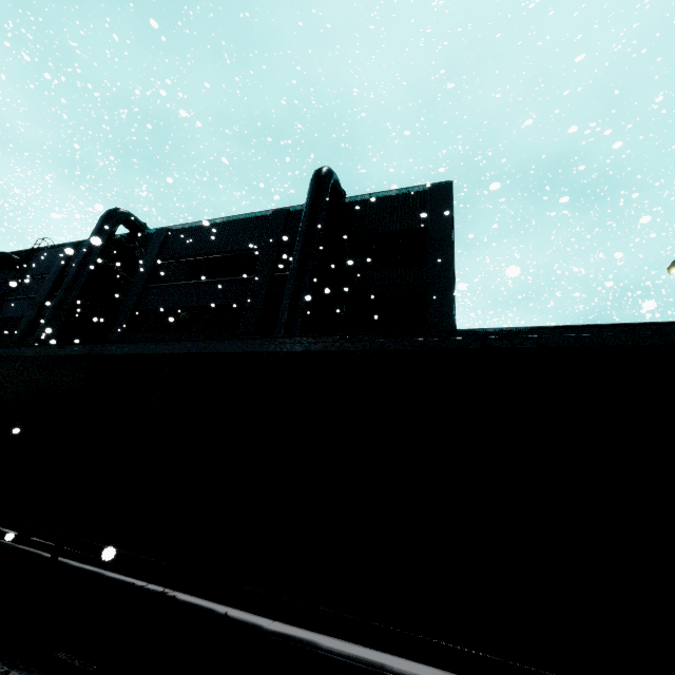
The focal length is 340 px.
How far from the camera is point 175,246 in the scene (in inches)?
765

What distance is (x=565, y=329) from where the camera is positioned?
3.37m

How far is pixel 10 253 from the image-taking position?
23.9 m

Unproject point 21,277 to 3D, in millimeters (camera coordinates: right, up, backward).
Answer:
(-21921, 4135, -23422)

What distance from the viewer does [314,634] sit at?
5.50m

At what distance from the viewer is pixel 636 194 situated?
10.3 meters

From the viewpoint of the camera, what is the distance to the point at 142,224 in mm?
21797

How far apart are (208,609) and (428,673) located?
147 inches

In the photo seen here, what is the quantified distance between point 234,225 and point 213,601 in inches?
666

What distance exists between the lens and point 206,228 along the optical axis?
19.3m

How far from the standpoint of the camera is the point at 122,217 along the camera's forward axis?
20484 millimetres

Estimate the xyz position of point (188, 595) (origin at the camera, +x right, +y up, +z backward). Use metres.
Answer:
(-2.84, -4.90, -6.41)

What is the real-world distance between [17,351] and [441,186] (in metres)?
15.3

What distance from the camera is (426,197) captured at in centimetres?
1514

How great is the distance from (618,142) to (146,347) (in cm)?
923

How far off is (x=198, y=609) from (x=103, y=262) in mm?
21614

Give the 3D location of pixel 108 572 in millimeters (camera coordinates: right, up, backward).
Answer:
(-4822, -4932, -7094)

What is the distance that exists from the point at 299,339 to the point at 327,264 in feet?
37.7
